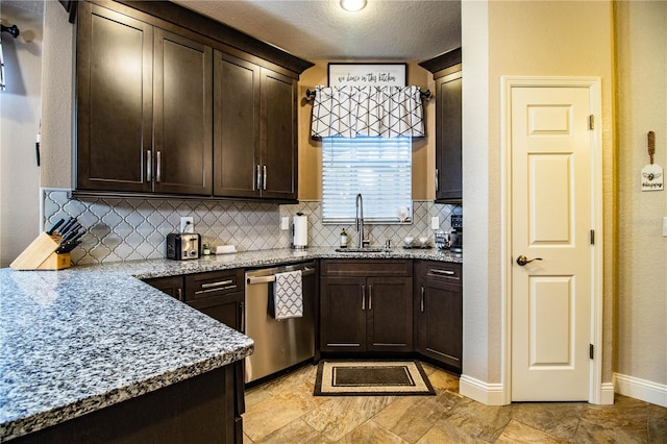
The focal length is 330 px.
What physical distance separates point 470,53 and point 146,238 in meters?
2.69

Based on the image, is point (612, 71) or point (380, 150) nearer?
point (612, 71)

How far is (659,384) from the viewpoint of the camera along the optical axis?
7.16 ft

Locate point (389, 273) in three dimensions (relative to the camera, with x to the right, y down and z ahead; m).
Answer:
(0.47, 0.44, 2.81)

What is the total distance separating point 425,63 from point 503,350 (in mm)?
2459

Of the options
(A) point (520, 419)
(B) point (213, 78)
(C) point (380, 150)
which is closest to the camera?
(A) point (520, 419)

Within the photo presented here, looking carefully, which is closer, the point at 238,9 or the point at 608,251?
the point at 608,251

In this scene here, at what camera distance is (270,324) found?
2.52 meters

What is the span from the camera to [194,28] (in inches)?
93.7

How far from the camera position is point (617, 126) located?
7.53ft

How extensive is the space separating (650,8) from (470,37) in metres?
1.19

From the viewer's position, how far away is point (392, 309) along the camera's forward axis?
282cm

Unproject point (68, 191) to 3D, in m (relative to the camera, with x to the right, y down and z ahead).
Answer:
(-1.73, -0.20, 2.16)

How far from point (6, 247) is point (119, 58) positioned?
1450 millimetres

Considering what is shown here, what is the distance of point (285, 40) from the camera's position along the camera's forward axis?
305cm

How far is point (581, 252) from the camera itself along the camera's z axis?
85.6 inches

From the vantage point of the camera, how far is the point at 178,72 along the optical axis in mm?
2320

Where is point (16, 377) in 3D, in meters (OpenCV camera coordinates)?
(-0.60, 0.30, 0.63)

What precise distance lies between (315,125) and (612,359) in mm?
2997

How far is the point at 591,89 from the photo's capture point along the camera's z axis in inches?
85.4

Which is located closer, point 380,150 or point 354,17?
point 354,17

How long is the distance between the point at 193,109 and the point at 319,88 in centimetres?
134

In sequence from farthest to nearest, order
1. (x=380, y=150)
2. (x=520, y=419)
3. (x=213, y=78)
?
(x=380, y=150), (x=213, y=78), (x=520, y=419)
